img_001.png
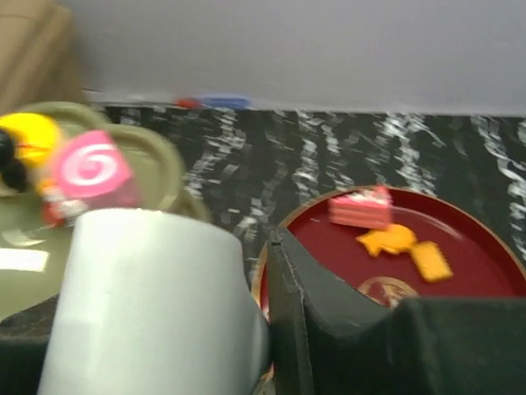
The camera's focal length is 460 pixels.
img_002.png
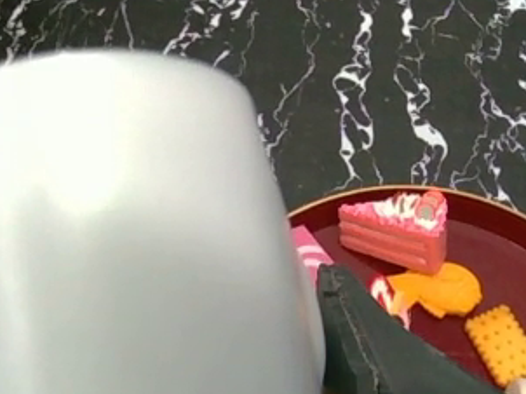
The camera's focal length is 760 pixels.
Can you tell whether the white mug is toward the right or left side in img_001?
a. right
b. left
b
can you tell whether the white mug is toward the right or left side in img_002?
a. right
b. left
b
